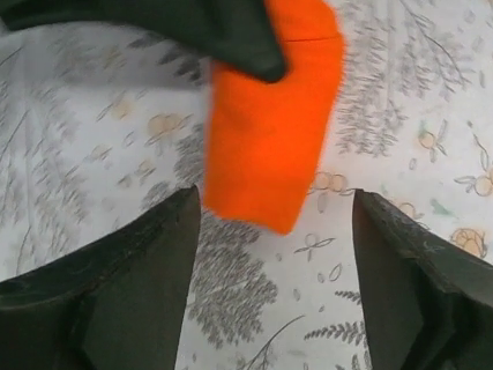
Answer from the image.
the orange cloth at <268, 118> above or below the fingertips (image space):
above
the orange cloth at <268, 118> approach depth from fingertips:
7 cm
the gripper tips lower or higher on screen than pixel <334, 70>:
lower
